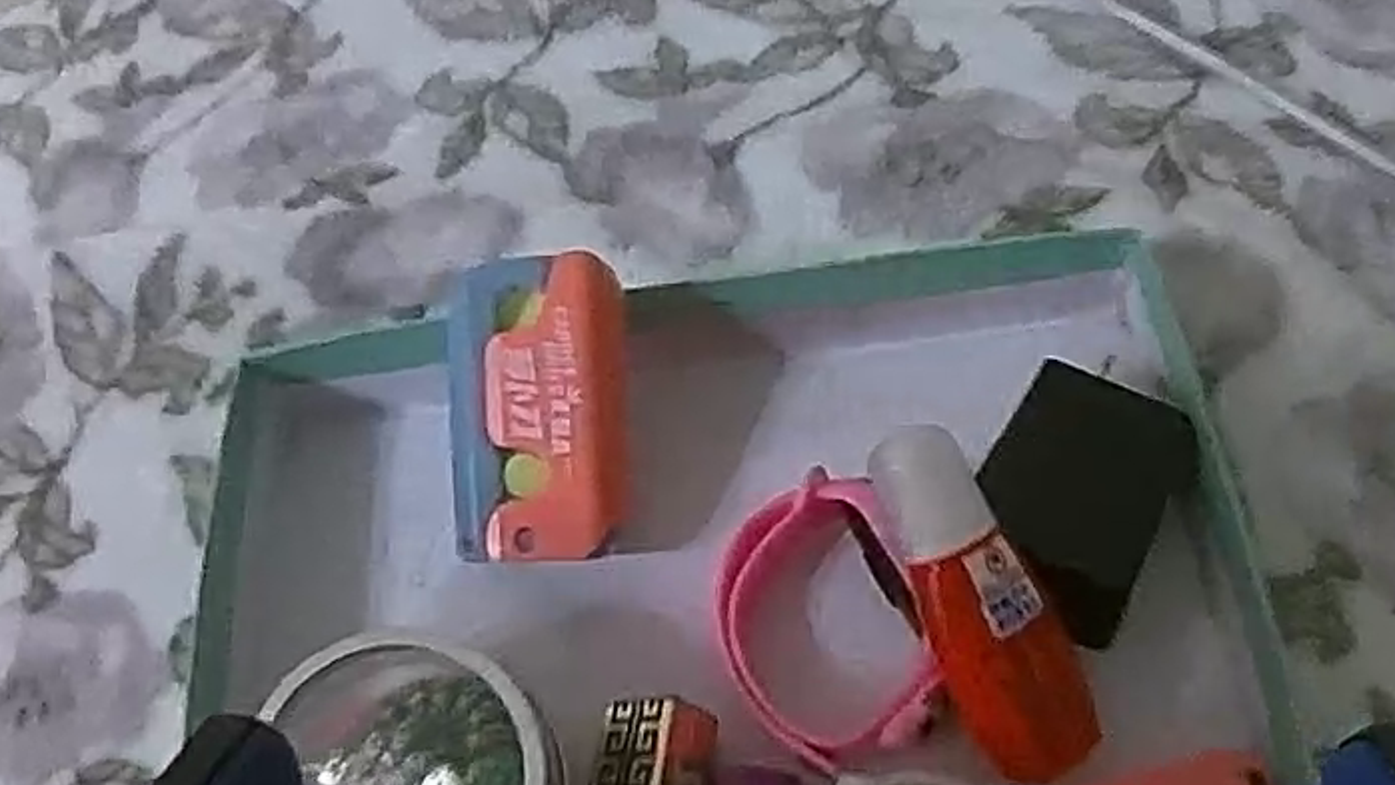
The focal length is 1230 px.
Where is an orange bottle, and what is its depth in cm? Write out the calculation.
Position in the image: (1016, 674)
Opposite edges: (921, 632), (1030, 577)
Size in the image = √((1030 − 921)² + (632 − 577)²) = 122 px
True size ≈ 2.3 cm
Distance from the camera = focal length × true size / size in the image = 1230 × 2.3 / 122 = 23.2 cm
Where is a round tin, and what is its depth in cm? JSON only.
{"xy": [428, 766], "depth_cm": 22.9}
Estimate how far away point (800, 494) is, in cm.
26.8
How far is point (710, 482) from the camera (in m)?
0.292
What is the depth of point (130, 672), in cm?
27.5
